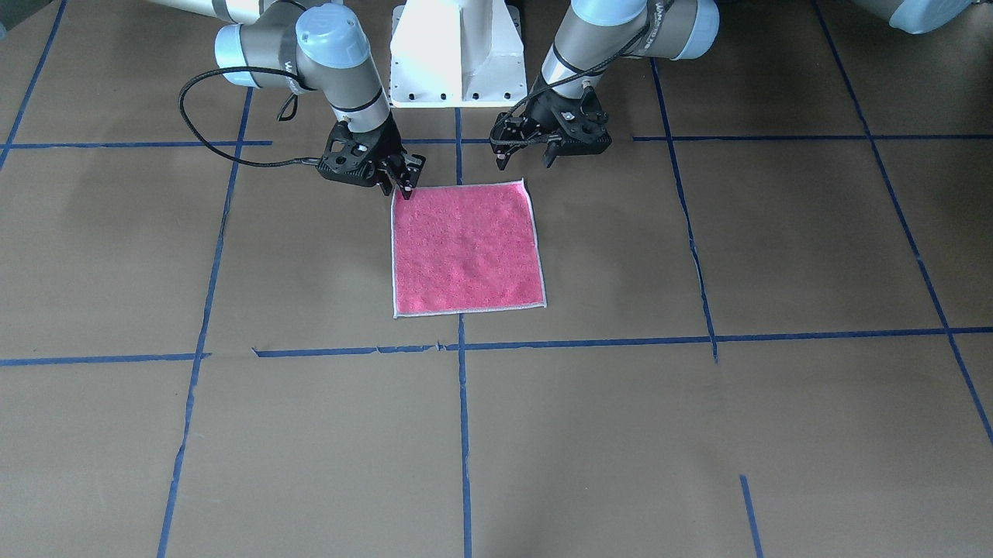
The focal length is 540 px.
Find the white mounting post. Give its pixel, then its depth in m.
(443, 53), 1.004 m
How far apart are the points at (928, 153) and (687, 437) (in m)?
0.77
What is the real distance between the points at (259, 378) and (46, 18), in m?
0.90
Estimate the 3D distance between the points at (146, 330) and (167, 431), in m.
0.16
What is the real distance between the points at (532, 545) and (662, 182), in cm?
64.6
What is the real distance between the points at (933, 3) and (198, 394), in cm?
114.0
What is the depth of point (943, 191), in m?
1.01
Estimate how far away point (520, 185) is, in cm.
95.4
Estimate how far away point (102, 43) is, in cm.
106.2
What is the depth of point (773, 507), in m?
0.76
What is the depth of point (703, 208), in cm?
96.6
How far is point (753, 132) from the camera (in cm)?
103.7
